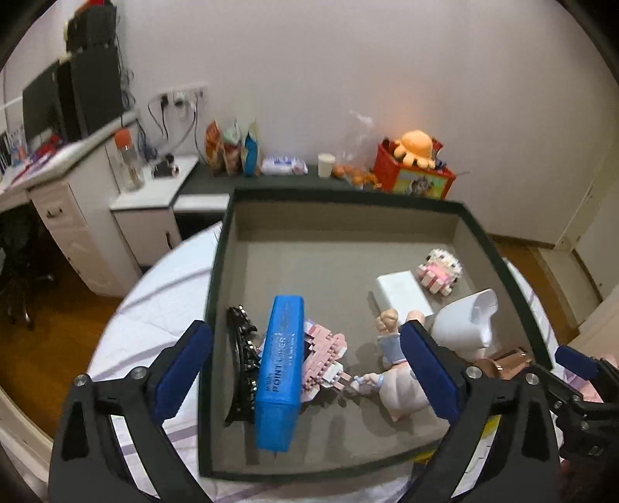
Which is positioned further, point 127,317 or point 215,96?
point 215,96

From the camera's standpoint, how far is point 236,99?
81.4 centimetres

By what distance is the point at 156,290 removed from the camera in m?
0.196

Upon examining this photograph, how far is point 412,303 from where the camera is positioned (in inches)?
7.27

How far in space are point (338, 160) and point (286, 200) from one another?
0.843 metres

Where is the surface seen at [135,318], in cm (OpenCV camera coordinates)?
(-15.4, 5.8, 17.3)

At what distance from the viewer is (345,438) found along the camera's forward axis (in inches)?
5.08

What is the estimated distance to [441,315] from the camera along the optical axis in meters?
0.179

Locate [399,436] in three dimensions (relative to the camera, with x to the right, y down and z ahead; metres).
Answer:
(0.072, 0.135, 0.129)

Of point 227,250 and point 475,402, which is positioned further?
point 227,250

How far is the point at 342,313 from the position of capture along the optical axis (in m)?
0.200

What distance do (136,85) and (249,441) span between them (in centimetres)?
127.7

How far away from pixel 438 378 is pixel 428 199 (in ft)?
0.756

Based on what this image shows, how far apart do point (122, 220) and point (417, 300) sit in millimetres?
1031

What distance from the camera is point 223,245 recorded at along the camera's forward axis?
17.7cm

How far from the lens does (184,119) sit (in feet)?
2.737

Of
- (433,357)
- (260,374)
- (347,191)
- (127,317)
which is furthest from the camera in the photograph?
(347,191)

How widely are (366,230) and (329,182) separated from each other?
2.478 feet

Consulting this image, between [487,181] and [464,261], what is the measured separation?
1369mm

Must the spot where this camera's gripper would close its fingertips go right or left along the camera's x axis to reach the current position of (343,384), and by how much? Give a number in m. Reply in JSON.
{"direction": "right", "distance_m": 0.027}

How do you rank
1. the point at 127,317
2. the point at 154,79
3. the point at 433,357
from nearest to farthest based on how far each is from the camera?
the point at 433,357
the point at 127,317
the point at 154,79

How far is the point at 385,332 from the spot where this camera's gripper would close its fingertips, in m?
0.061

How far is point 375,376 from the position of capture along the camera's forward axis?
134 mm

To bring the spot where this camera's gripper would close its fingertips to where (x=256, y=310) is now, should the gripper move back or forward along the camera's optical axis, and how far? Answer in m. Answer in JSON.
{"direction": "forward", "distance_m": 0.063}

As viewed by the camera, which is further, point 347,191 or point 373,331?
point 347,191

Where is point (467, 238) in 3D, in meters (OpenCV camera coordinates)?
(0.205, -0.020, 0.247)

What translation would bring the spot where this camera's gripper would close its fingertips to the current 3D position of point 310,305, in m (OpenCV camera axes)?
(0.006, 0.008, 0.072)
